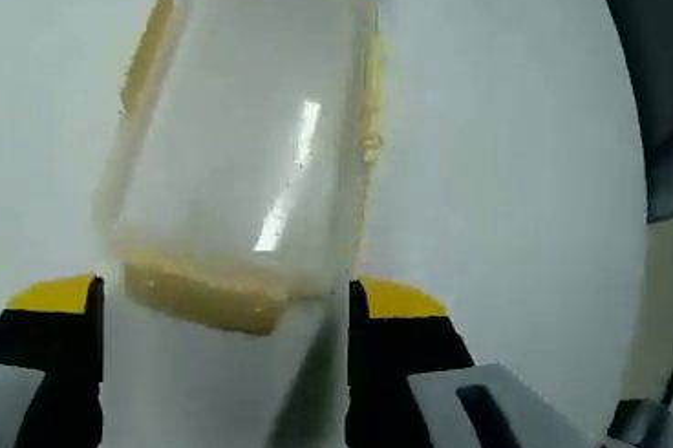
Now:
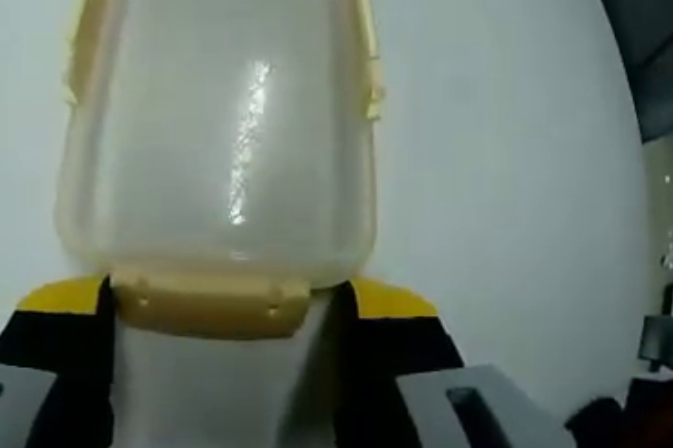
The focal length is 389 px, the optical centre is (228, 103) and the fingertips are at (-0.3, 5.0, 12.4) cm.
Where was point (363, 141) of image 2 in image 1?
[358, 181]
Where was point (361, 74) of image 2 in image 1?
[363, 123]
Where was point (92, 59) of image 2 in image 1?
[143, 82]
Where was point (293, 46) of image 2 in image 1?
[316, 93]
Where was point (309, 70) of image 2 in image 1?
[326, 115]
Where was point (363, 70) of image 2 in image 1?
[365, 120]
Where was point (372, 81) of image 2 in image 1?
[372, 130]
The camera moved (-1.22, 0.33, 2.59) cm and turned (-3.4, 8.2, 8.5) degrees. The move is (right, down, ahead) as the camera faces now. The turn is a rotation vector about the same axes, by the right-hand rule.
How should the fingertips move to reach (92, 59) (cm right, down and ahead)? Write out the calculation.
Match in image 1: (143, 82)
Lens distortion: too large to triangulate
Estimated depth ≈ 14.5 cm
Right of the camera ≈ -5.3 cm
Down from the camera ≈ -1.7 cm
Offset = (right, down, depth) − fingertips = (-5.3, -1.7, 14.5) − (-0.3, 5.0, 12.4) = (-5.0, -6.7, 2.1) cm
Between the fingers? no
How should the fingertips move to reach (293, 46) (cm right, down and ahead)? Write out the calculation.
Match in image 1: (316, 93)
Lens distortion: small
Corrected for the turn = (316, 93) rotated by (3.4, -8.2, -8.5) degrees = (255, 62)
Disparity in x = 255 − 293 = -38 px
Pixels from centre = 255 − 228 = 27 px
Depth = (focal length × move right − pixels from centre × move ahead) / disparity = (389 × (-1.22) − 27 × 2.59) / (-38) = (-474.58 − 69.93) / (-38) = -544.51 / (-38) = 14.3 cm
Right of the camera = (x − centre x) × depth / focal length = (293 − 228) × 14.3 / 389 = 2.4 cm
Down from the camera = (y − centre y) × depth / focal length = (46 − 103) × 14.3 / 389 = -2.1 cm
Offset = (right, down, depth) − fingertips = (2.4, -2.1, 14.3) − (-0.3, 5.0, 12.4) = (2.7, -7.1, 1.9) cm
Between the fingers? no
